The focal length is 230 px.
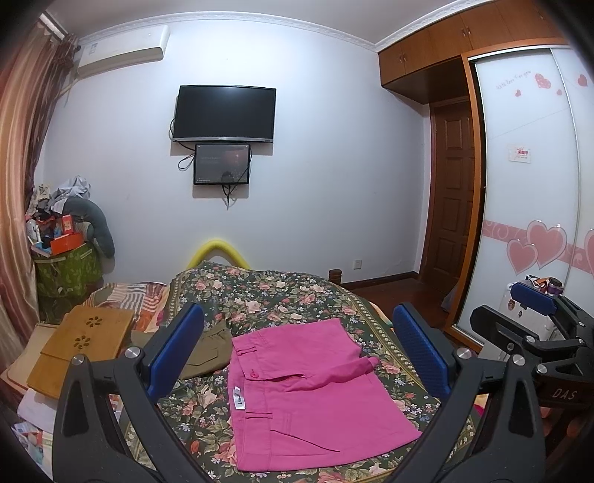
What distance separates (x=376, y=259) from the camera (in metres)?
2.222

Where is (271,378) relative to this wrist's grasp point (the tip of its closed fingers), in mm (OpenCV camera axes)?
(-56, 263, 290)

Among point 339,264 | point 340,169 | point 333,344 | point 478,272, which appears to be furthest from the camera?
point 339,264

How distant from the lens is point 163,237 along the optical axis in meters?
1.490

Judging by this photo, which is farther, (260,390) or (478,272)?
(478,272)

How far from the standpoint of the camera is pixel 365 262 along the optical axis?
217.8cm

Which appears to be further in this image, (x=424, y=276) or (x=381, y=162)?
(x=424, y=276)

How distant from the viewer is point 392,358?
525mm

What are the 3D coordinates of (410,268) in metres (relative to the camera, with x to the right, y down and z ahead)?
(1.325, 0.340, 2.451)

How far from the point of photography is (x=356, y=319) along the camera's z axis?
0.694 metres

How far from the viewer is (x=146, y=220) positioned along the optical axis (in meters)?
1.417

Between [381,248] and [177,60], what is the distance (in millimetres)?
2542

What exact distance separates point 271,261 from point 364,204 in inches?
38.20

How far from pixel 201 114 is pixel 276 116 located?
57.4 centimetres

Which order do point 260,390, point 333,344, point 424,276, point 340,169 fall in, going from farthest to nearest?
point 424,276, point 340,169, point 333,344, point 260,390

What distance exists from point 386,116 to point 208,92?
161.9 centimetres

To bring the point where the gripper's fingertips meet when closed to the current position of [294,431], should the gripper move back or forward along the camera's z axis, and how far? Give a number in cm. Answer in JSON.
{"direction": "forward", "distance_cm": 14.2}

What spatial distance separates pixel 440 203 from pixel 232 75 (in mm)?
2297

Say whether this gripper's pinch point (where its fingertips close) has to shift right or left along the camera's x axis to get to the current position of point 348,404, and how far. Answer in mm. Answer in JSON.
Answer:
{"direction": "right", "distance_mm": 101}

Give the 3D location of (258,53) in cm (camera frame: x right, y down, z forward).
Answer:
(-31.7, -150.1, 137.6)

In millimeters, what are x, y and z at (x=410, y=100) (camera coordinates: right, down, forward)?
(1236, -1525, 1940)

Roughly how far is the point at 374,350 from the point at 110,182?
6.256 ft

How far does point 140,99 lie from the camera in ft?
3.844

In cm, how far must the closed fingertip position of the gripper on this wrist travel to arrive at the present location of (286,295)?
73.7

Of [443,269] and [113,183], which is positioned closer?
[113,183]

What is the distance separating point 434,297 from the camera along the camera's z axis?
195.8cm

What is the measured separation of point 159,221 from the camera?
1.454 meters
